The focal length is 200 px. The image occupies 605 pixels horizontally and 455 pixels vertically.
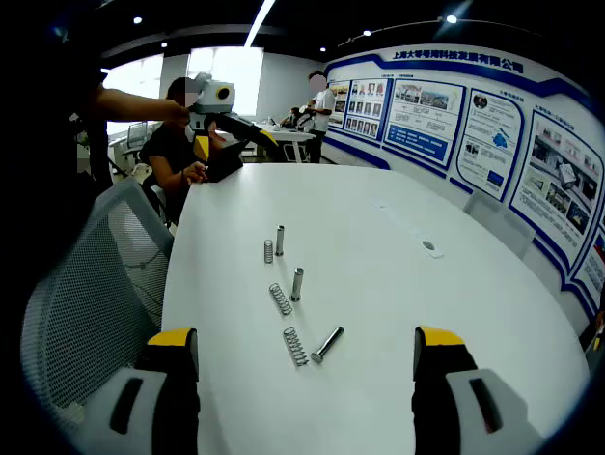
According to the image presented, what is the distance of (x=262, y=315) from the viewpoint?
260mm

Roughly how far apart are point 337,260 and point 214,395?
12.15 inches

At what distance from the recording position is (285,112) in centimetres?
428.0

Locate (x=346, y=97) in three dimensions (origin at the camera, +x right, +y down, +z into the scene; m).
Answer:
(0.859, -2.589, 3.370)

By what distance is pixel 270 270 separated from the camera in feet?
1.109

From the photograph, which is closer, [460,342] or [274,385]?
[460,342]

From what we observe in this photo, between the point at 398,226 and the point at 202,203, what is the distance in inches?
22.01

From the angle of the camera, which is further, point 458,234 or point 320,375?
point 458,234

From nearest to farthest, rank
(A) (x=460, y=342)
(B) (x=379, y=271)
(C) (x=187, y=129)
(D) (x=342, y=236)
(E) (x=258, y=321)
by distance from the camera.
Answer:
(A) (x=460, y=342)
(E) (x=258, y=321)
(C) (x=187, y=129)
(B) (x=379, y=271)
(D) (x=342, y=236)

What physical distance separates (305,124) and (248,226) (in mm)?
2457

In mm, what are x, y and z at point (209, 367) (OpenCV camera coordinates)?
(-110, 163, 179)

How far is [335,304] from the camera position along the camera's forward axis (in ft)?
0.953

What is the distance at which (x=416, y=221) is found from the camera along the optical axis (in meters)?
0.592

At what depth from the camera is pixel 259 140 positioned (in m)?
0.346

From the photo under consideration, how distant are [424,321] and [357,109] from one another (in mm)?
3781

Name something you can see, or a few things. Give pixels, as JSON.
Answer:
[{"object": "mesh chair", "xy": [82, 297]}]

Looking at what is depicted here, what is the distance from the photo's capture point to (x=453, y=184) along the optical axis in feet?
5.837

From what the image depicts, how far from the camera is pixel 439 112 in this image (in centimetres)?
171.8
